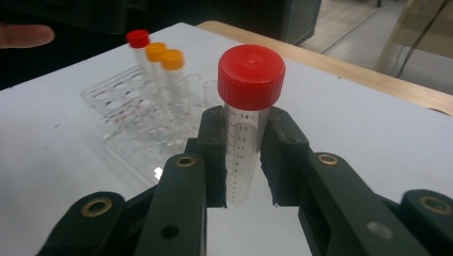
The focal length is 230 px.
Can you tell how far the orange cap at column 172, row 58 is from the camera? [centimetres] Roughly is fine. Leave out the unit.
20
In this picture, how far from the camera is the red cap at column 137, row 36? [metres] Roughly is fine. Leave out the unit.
0.22
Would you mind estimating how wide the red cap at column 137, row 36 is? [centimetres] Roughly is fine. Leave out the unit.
2
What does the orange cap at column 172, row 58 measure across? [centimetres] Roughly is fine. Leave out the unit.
2
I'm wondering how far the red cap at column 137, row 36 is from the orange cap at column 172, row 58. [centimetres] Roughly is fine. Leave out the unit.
5
